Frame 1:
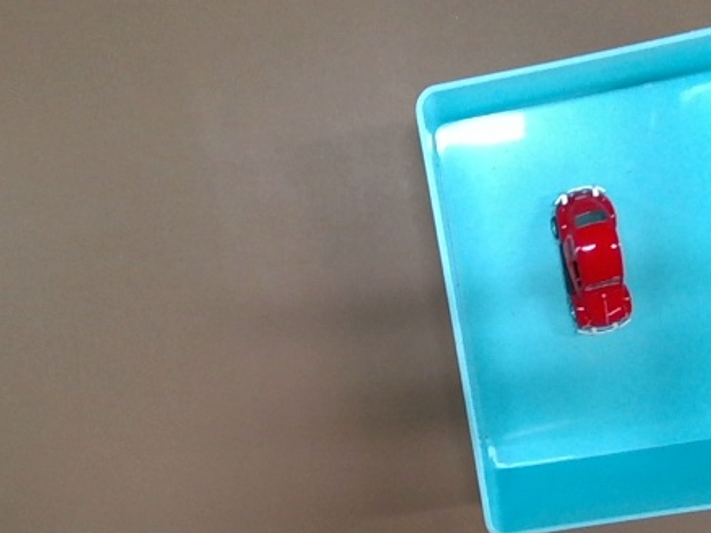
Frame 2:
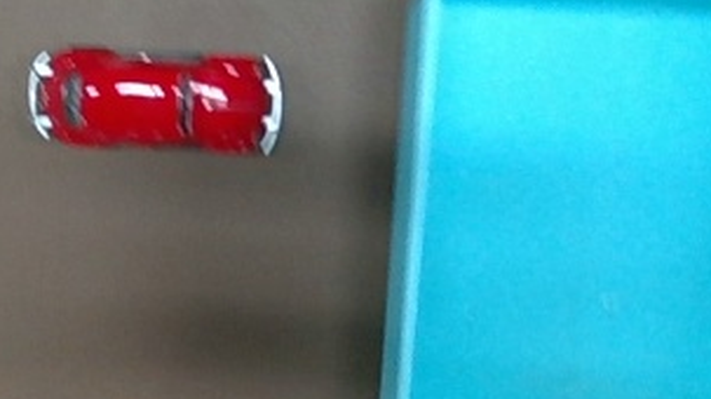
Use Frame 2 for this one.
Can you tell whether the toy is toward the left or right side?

Left.

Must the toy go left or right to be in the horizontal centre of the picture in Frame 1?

Left.

